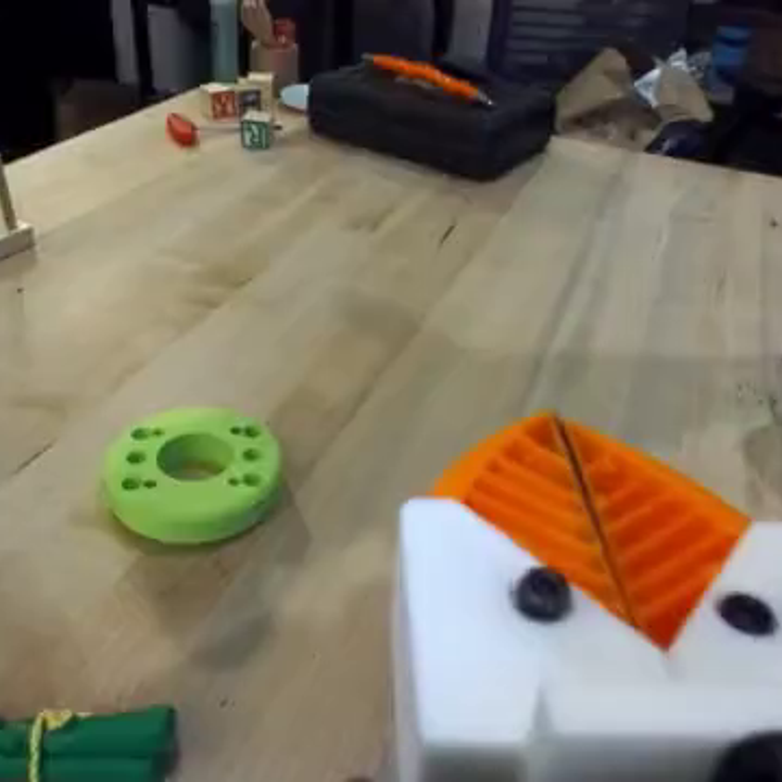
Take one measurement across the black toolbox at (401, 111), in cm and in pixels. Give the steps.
True size ~ 26.5 cm
Opposite edges: (309, 94), (548, 140)
Size in the image = sqrt((548 - 309)**2 + (140 - 94)**2) = 243 px
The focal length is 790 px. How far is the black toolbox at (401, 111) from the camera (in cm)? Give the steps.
Depth = focal length * true size / size in the image = 790 * 26.5 / 243 = 86.2 cm
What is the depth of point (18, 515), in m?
0.39
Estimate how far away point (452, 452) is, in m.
0.45
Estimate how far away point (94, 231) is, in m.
0.65
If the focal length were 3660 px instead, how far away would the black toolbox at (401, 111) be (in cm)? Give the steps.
Depth = focal length * true size / size in the image = 3660 * 26.5 / 243 = 399.1 cm
